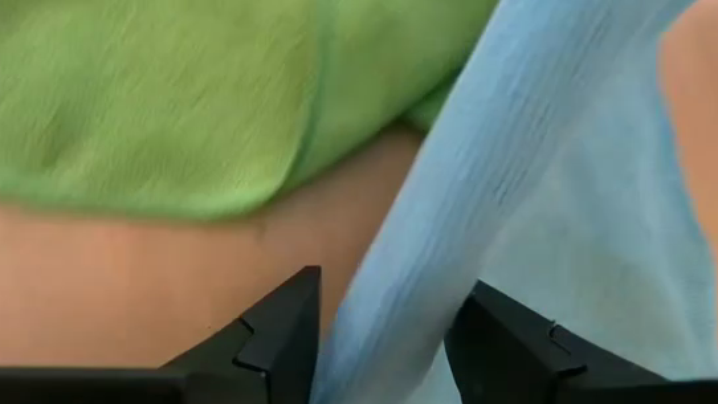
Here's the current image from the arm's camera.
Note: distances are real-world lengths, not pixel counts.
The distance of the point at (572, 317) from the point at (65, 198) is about 6.7 inches.
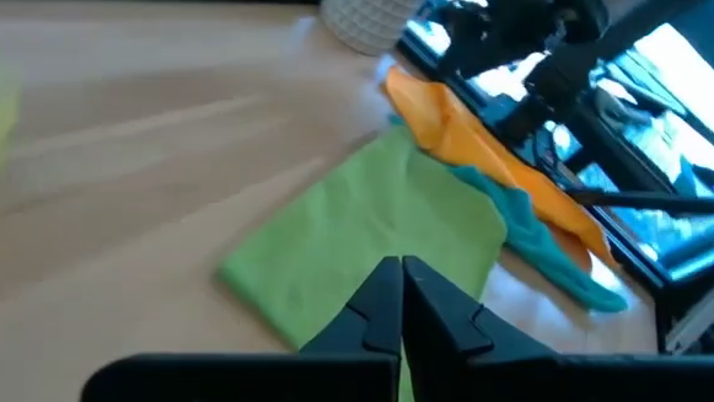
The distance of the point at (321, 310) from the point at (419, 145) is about 11.0 inches.
